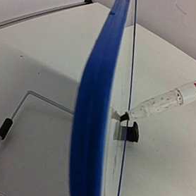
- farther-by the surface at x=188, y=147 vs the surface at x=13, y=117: 7.8 cm
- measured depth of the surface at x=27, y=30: 49.1 cm
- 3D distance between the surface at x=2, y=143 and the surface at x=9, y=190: 6.3 cm
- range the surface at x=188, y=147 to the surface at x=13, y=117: 28.3 cm
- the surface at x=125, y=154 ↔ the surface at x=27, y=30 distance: 34.0 cm
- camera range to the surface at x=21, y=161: 26.0 cm
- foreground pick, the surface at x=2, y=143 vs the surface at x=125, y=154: the surface at x=2, y=143
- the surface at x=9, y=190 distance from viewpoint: 22.8 cm
